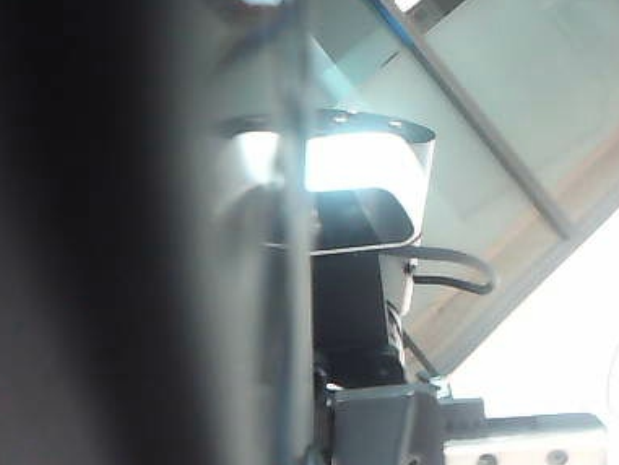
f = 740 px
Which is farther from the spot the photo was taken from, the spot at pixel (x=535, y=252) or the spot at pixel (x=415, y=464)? The spot at pixel (x=535, y=252).
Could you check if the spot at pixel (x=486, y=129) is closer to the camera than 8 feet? No.
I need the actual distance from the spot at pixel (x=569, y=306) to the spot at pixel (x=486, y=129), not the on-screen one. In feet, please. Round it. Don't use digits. Eight feet.
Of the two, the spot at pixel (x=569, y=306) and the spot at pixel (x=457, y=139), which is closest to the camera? The spot at pixel (x=569, y=306).
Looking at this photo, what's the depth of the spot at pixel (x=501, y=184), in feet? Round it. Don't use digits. Eleven feet.
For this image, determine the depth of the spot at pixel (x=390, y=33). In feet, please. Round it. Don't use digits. Eleven feet.
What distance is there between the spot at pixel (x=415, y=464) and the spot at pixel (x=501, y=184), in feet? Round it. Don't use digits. Eleven feet.
